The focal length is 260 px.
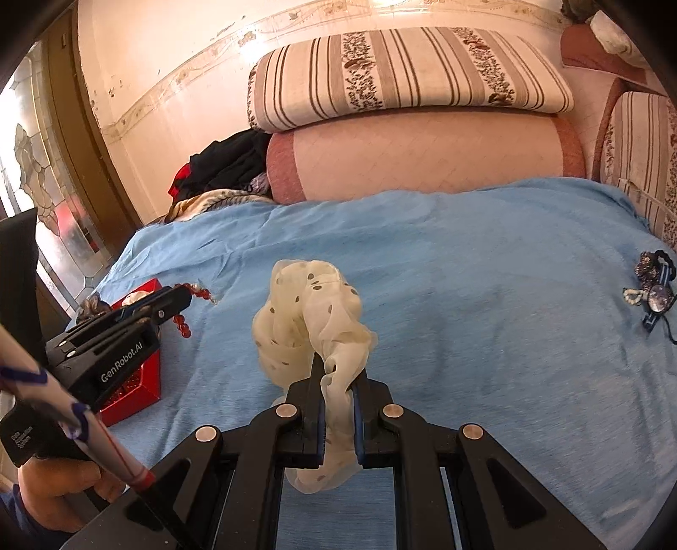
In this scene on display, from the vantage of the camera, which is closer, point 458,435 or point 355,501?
point 458,435

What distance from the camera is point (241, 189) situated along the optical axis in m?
0.625

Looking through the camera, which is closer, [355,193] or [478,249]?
[478,249]

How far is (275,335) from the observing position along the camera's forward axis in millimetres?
131

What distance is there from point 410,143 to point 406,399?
1.564 ft

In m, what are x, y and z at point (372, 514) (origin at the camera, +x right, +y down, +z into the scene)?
(0.026, 0.148, 0.125)

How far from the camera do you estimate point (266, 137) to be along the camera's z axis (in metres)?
0.610

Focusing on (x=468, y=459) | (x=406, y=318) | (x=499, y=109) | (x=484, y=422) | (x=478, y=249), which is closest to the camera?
(x=468, y=459)

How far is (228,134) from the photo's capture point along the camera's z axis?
2.467 feet

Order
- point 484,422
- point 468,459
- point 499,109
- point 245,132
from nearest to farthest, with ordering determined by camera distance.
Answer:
point 468,459 < point 484,422 < point 499,109 < point 245,132

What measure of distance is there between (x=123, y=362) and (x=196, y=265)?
0.387m

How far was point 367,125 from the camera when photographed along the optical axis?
0.455 meters

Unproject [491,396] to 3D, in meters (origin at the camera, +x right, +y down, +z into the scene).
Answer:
(0.126, 0.083, 0.168)

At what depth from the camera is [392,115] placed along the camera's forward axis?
433mm

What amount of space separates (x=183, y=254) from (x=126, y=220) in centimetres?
82.2

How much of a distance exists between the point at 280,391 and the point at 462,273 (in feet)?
0.753

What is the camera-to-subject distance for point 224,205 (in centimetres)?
60.9

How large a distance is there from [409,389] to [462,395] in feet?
0.147

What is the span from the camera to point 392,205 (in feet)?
1.443

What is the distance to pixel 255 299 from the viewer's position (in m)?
0.319

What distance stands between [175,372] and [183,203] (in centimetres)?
60.8

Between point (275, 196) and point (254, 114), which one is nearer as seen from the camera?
point (254, 114)

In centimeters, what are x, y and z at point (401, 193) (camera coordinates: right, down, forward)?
(13.4, -19.9, 48.2)
